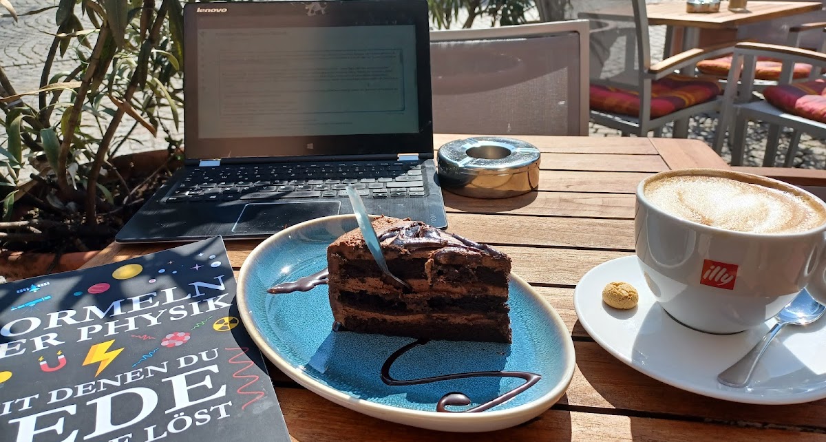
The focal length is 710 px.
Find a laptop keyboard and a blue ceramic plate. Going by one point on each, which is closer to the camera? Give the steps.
Laptop keyboard: pixel (301, 181), depth ≈ 78.4 cm
Blue ceramic plate: pixel (366, 354), depth ≈ 50.0 cm
Comparison: 50.0 < 78.4
Answer: blue ceramic plate
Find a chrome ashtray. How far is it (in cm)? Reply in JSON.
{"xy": [489, 166], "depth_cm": 74.1}
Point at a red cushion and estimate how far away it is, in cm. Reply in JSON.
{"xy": [660, 96], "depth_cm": 174.1}
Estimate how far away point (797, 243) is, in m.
0.457
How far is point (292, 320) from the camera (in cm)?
52.8
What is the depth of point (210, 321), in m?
0.520
